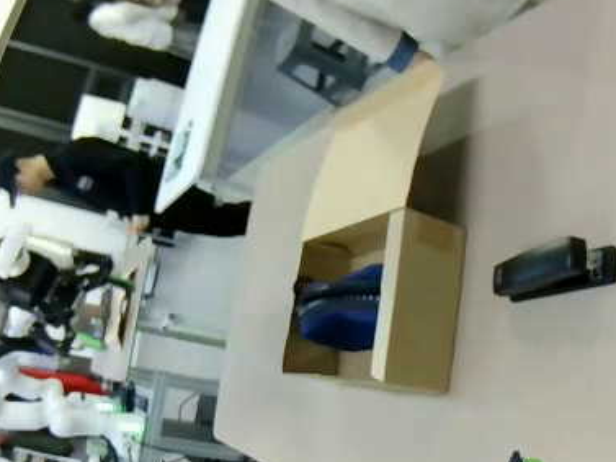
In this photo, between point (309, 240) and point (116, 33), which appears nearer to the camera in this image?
point (309, 240)

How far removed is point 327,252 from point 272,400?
307 millimetres

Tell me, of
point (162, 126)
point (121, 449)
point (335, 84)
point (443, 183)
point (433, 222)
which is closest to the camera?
point (433, 222)

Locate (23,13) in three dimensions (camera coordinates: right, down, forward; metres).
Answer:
(-3.379, -2.672, 6.255)

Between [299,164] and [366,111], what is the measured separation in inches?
13.49

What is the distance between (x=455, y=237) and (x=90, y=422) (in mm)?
2140

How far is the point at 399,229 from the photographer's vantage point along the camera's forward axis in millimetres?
607

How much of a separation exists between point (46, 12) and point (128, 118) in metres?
2.409

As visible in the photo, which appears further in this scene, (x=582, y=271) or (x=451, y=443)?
(x=451, y=443)

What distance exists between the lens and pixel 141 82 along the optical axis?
202.02 inches

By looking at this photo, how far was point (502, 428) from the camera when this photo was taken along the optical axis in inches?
20.27

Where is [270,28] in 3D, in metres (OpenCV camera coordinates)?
(-0.320, -1.693, 4.775)

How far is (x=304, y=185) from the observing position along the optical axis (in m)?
1.077

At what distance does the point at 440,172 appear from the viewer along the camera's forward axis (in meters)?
0.720

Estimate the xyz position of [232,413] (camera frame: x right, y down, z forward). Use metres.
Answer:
(-0.149, 0.354, 1.116)

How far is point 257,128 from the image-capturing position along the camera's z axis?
442.8cm

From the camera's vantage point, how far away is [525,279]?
1.609ft

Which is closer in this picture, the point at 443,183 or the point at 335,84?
the point at 443,183

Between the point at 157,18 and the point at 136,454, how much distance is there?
15.639 feet

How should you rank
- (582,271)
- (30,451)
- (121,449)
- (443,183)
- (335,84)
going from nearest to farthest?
(582,271) < (443,183) < (121,449) < (30,451) < (335,84)

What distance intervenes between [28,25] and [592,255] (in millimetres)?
7234

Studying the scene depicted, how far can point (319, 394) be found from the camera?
0.838 m

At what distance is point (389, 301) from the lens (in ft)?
1.928
